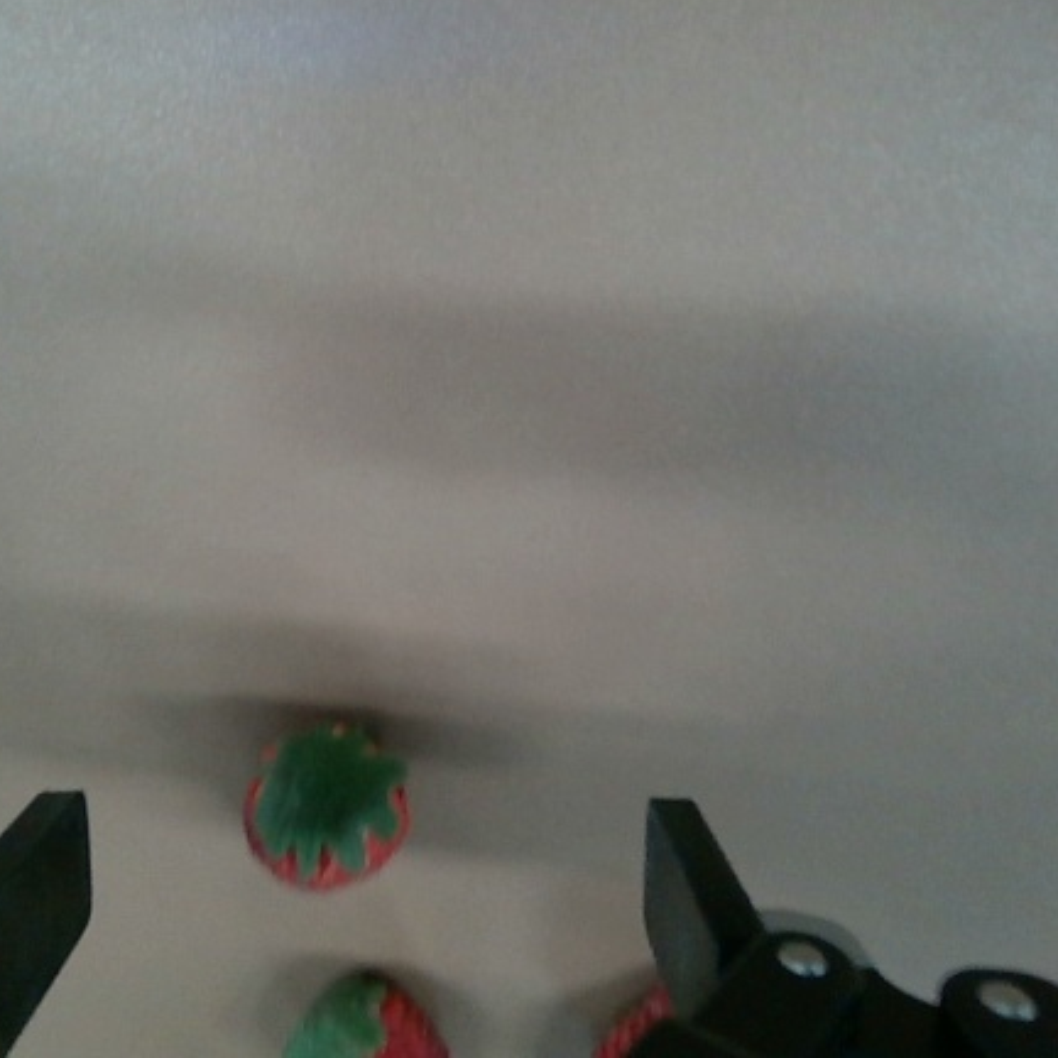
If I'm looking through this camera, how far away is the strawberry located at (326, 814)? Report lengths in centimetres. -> 16.8
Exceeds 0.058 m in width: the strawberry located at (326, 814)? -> No.
